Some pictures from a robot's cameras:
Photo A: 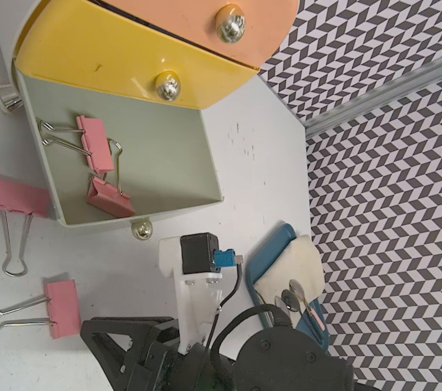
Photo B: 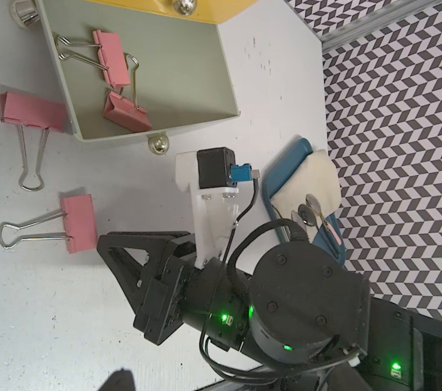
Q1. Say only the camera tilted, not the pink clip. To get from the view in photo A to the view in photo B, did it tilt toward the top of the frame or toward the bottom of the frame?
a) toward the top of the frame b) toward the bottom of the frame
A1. b

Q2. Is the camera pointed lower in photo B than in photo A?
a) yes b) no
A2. a

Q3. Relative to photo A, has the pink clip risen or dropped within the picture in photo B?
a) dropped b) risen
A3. b

